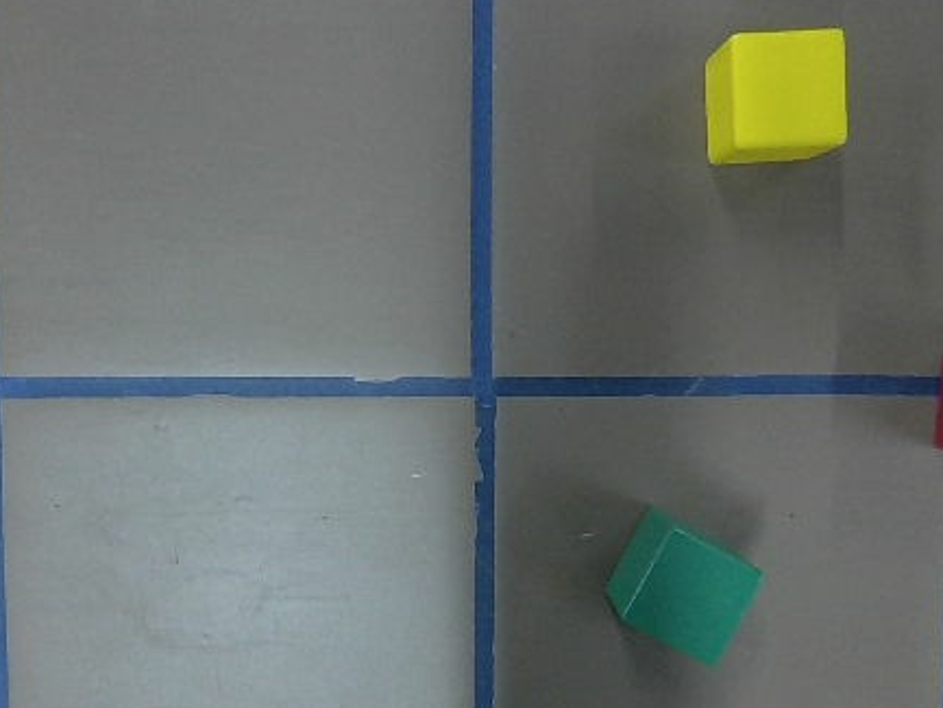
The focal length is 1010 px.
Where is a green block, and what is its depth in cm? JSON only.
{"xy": [682, 587], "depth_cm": 45.3}
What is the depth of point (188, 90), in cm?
47.8
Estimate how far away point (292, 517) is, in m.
0.497
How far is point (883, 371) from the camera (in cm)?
50.0
